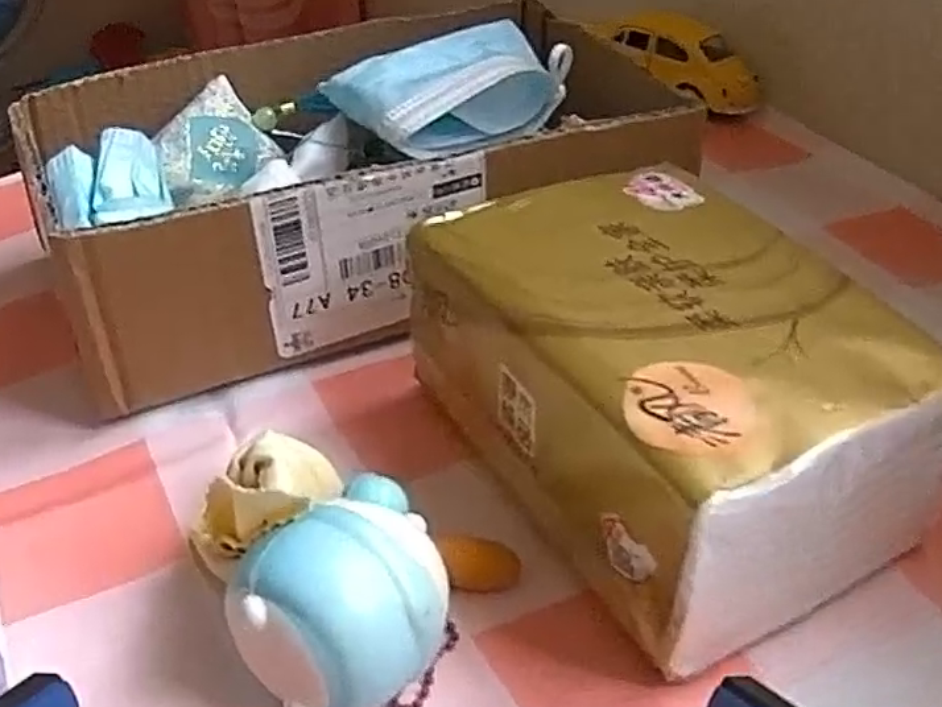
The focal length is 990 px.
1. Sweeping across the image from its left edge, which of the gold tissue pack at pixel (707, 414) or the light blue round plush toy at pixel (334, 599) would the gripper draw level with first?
The light blue round plush toy
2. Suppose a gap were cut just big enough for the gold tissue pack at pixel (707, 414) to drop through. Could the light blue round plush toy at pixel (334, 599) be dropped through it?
Yes
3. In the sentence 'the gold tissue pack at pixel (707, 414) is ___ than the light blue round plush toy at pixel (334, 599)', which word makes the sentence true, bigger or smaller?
Bigger
